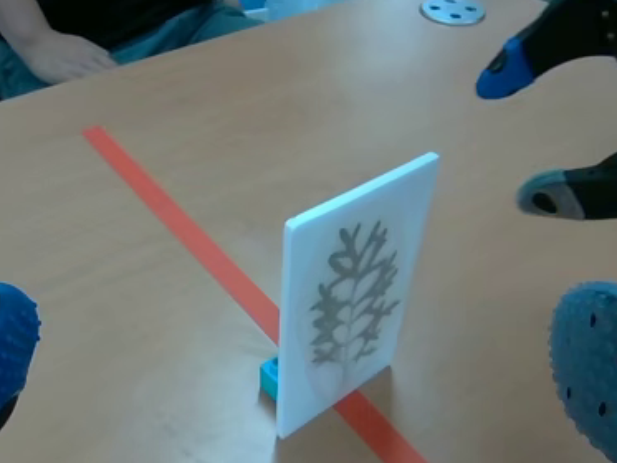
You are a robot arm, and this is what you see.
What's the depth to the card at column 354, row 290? 32.2 cm
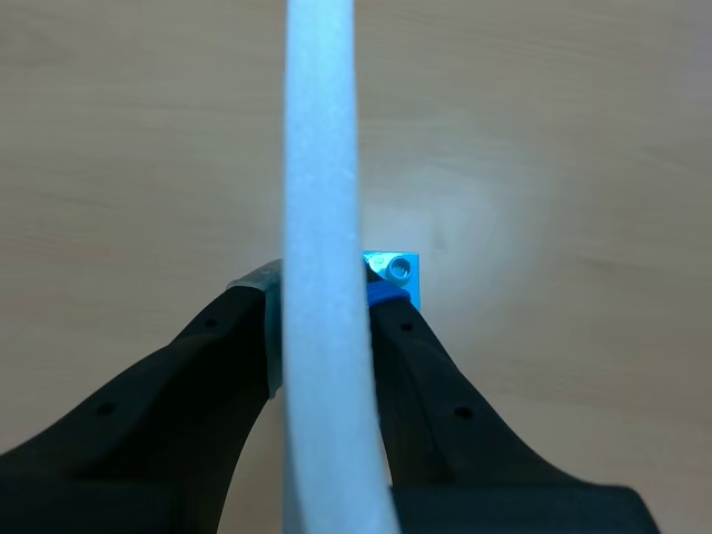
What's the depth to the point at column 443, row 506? 4.7 cm
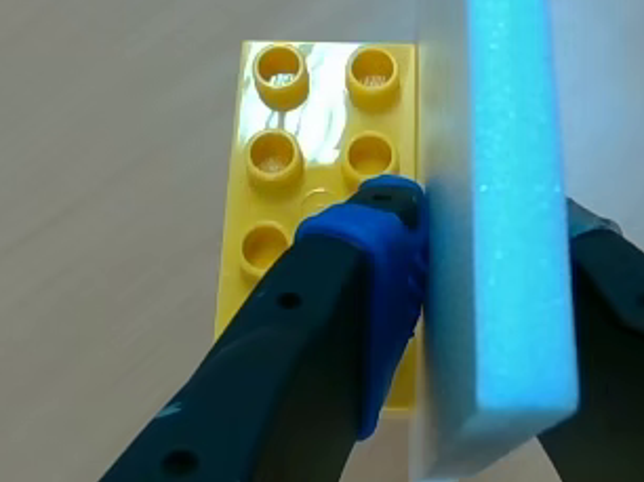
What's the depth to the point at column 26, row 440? 22.5 cm
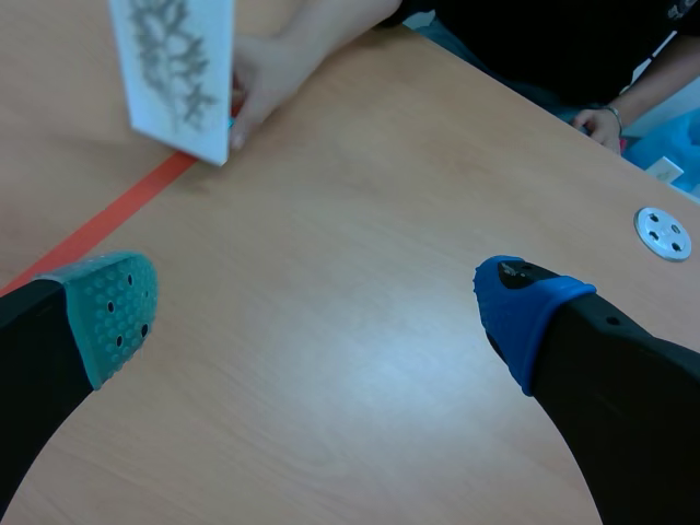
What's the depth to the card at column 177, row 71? 30.6 cm
